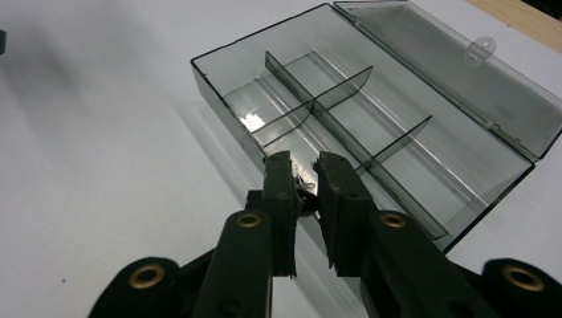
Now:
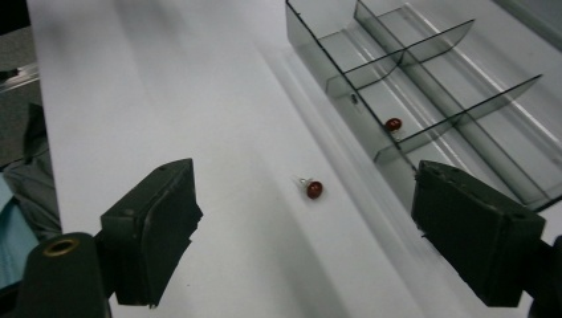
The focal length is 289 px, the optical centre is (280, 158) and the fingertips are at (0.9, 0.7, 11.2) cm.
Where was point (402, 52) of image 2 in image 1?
[312, 101]
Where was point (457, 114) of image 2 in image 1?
[368, 159]
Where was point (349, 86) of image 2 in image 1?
[256, 146]
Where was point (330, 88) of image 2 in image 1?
[245, 145]
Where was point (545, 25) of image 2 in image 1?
[427, 75]
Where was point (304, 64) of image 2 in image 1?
[219, 118]
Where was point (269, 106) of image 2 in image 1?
[186, 167]
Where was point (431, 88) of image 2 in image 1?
[341, 134]
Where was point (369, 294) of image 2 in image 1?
out of view
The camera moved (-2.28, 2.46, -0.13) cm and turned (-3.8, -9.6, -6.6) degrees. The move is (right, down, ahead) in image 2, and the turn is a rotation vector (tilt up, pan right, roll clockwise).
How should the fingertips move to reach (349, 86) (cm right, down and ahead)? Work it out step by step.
Same point in image 1: (256, 146)
Lens distortion: small
Without the rotation = (256, 146) rotated by (3.8, 9.6, 6.6) degrees = (307, 127)
Shift in x = 307 - 349 = -42 px
Pixels from centre = 307 - 280 = 27 px
Depth = (focal length · move right - pixels from centre · move ahead) / shift = (289 · (-2.28) - 27 · (-0.13)) / (-42) = (-658.92 - (-3.51)) / (-42) = -655.41 / (-42) = 15.6 cm
Right of the camera = (x - centre x) · depth / focal length = (349 - 280) · 15.6 / 289 = 3.7 cm
Down from the camera = (y - centre y) · depth / focal length = (86 - 158) · 15.6 / 289 = -3.9 cm
From the fingertips = (right, down, depth) - fingertips = (3.7, -3.9, 15.6) - (0.9, 0.7, 11.2) = (2.8, -4.6, 4.4) cm
If I closed now, would that point be between the fingertips? no
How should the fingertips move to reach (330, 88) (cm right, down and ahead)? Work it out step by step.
Same point in image 1: (245, 145)
Lens distortion: small
Without the rotation = (245, 145) rotated by (3.8, 9.6, 6.6) degrees = (296, 125)
Shift in y = 125 - 88 = 37 px
Pixels from centre = 125 - 158 = -33 px
Depth = (focal length · move down - pixels from centre · move ahead) / shift = (289 · 2.46 - (-33) · (-0.13)) / 37 = (710.94 - 4.29) / 37 = 706.65 / 37 = 19.1 cm
Right of the camera = (x - centre x) · depth / focal length = (330 - 280) · 19.1 / 289 = 3.3 cm
Down from the camera = (y - centre y) · depth / focal length = (88 - 158) · 19.1 / 289 = -4.6 cm
From the fingertips = (right, down, depth) - fingertips = (3.3, -4.6, 19.1) - (0.9, 0.7, 11.2) = (2.4, -5.3, 7.9) cm
If I closed now, would that point be between the fingertips? no
